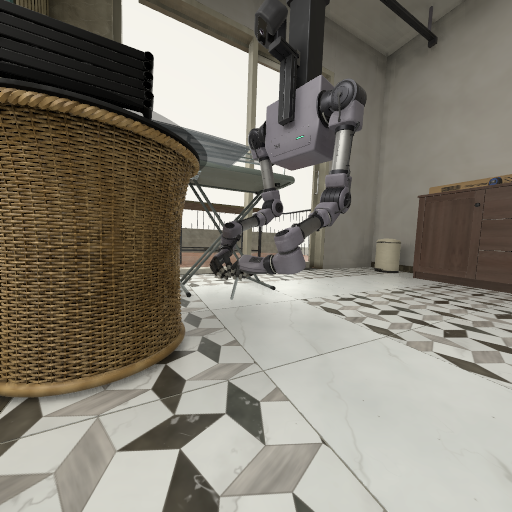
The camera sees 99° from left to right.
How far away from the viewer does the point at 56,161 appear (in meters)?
0.41

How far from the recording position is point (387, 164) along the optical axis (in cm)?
278.7

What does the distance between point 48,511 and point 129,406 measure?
0.534 ft

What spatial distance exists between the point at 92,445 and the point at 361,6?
11.862ft

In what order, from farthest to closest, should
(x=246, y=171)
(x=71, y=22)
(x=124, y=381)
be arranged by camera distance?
(x=71, y=22)
(x=246, y=171)
(x=124, y=381)

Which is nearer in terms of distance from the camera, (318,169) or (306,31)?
(306,31)

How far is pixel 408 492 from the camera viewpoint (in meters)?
0.29

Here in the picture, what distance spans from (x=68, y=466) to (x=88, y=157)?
19.91 inches

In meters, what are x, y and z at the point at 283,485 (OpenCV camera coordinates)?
(0.037, 0.310, 0.295)

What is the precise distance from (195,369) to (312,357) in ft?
1.06

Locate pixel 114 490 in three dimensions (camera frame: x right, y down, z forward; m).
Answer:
(-0.183, 0.303, 0.282)

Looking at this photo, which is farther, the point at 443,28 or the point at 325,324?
the point at 443,28

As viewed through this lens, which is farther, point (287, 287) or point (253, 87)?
point (253, 87)

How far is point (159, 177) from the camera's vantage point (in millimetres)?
531

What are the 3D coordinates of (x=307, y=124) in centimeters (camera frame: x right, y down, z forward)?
(19.8, -50.5, 83.8)

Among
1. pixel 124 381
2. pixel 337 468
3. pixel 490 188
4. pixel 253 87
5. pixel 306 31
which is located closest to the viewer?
pixel 337 468

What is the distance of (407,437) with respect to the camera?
375mm

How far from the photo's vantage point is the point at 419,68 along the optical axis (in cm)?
246.0

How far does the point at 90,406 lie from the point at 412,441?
0.58 m

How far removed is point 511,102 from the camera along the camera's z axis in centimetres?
184.6

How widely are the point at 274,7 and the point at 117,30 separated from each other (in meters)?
1.46

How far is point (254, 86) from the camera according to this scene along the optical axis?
6.617 ft

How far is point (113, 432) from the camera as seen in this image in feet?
1.20
